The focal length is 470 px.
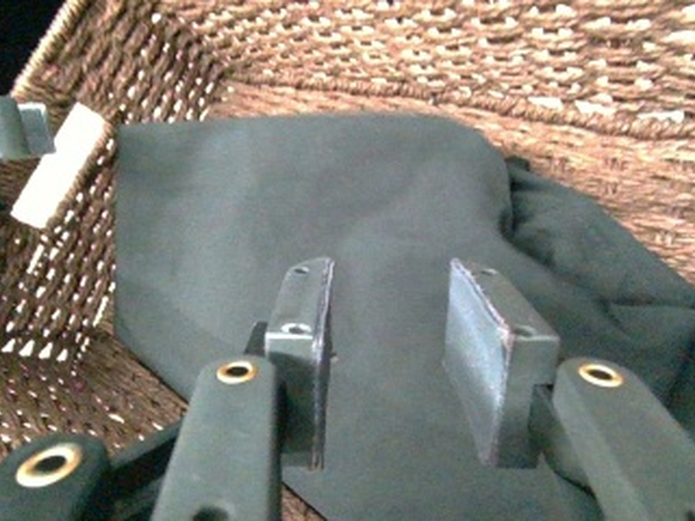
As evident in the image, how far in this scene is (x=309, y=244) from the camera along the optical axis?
20.8 cm

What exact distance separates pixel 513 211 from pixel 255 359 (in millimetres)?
131

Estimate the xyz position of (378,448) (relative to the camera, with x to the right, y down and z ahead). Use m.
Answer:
(0.011, 0.069, 0.173)

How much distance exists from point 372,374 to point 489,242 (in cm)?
6.7

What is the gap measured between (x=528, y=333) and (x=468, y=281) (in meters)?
0.023

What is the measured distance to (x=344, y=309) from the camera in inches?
7.80

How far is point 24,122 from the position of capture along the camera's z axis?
206 mm

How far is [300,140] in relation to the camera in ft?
0.711

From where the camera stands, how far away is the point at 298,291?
0.294ft

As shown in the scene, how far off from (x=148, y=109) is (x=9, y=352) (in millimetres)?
181

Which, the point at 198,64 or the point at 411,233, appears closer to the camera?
the point at 411,233

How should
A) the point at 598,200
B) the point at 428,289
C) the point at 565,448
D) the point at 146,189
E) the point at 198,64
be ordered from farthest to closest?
the point at 198,64
the point at 146,189
the point at 598,200
the point at 428,289
the point at 565,448

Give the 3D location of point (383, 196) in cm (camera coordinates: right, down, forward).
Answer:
(1.5, -2.7, 20.3)

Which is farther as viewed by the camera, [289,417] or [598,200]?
[598,200]

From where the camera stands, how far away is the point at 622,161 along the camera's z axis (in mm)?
206

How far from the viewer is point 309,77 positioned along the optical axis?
0.323 meters

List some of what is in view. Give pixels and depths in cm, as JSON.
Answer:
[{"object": "cloth", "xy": [318, 185], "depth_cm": 21.2}]

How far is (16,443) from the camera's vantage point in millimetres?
200
